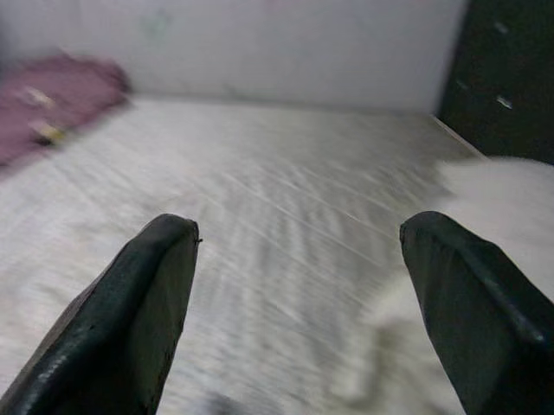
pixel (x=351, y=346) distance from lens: 17 in
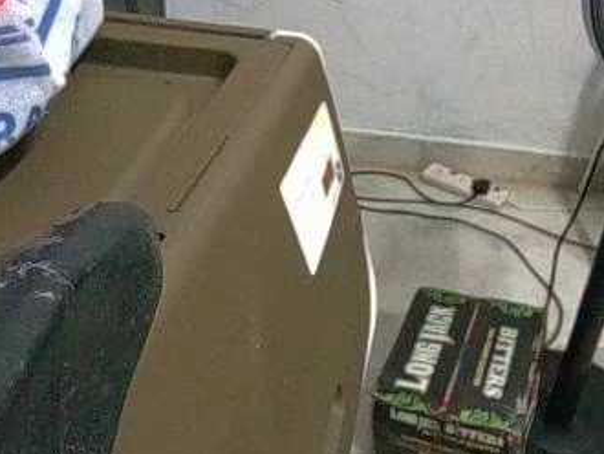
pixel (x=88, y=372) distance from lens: 3 in
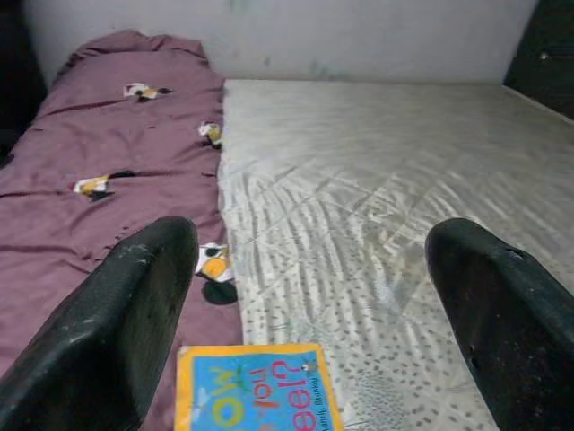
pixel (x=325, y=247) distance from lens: 26 in
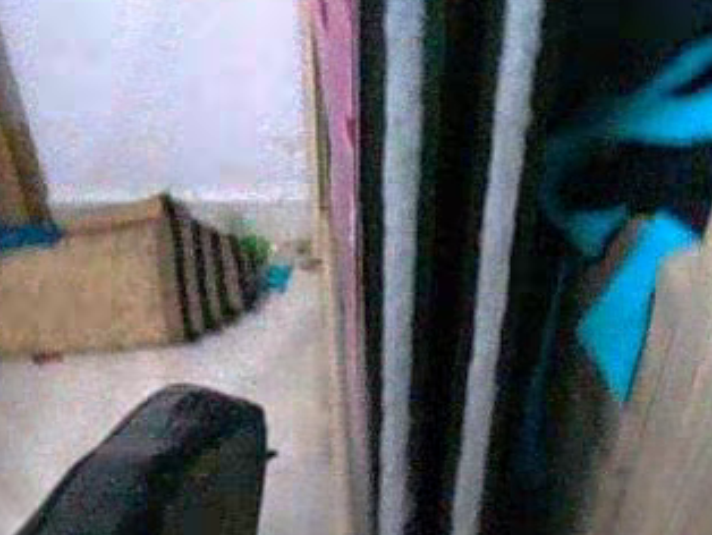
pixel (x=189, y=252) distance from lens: 49 in
